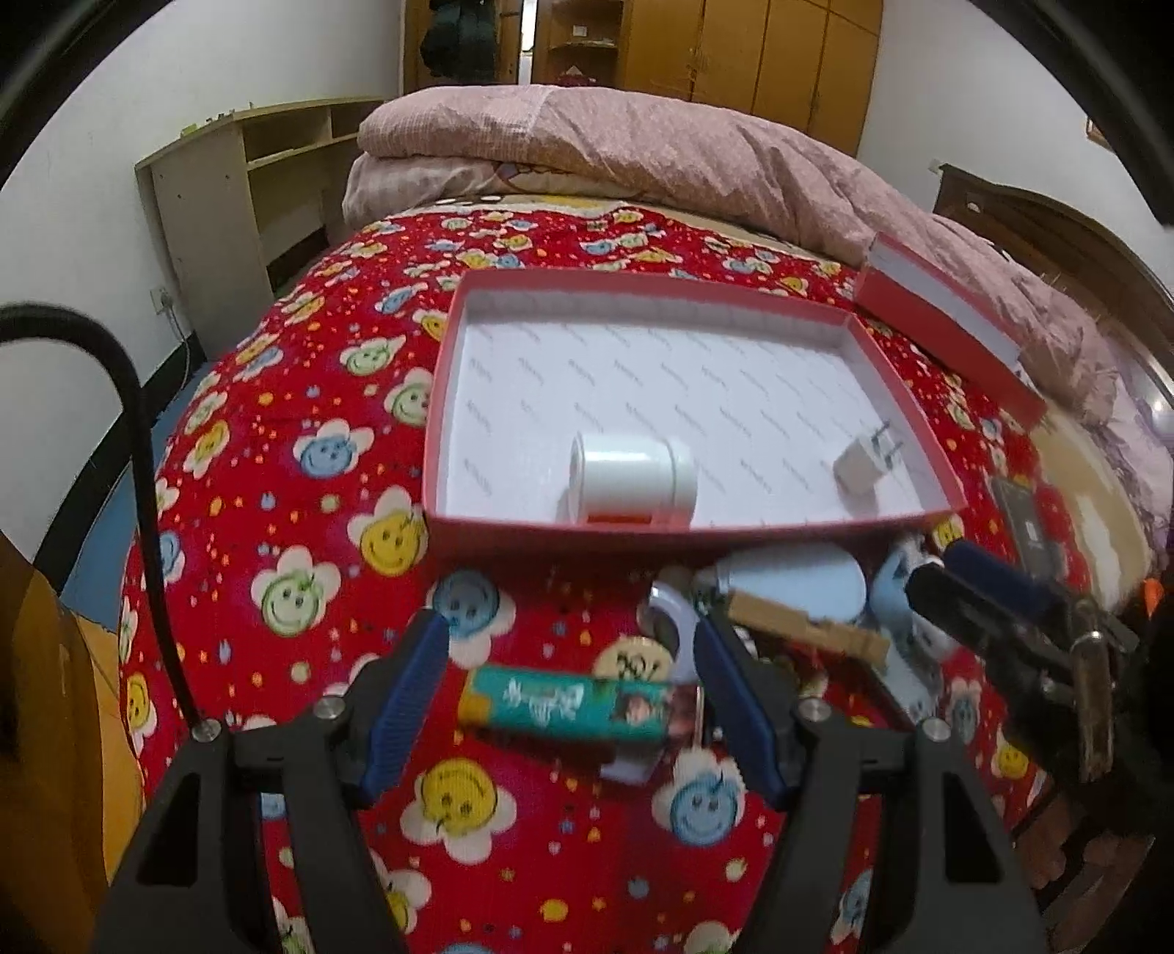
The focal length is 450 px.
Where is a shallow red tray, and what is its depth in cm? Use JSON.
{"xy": [685, 379], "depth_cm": 24.4}
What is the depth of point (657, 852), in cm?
12.0
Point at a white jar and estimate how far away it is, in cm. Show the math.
Position in the image: (635, 478)
Endpoints: (630, 523), (633, 436)
Span in the image = √((633 - 630)² + (523 - 436)²) = 87 px
True span ≈ 3.1 cm
Depth = focal length × true span / span in the image = 450 × 3.1 / 87 = 16.0 cm
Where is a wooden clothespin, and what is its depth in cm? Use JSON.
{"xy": [808, 624], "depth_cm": 15.1}
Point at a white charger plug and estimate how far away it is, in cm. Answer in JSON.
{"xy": [866, 463], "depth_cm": 19.4}
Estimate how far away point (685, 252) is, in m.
0.405
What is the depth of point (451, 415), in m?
0.206
